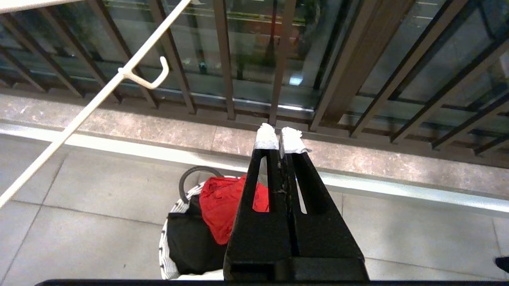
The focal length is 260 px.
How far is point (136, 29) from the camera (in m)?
0.583
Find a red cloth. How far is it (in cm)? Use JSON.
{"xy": [221, 191], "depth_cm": 69.5}
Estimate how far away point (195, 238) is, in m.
0.677
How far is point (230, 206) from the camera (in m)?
0.665
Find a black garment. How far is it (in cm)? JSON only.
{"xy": [197, 253], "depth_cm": 66.4}
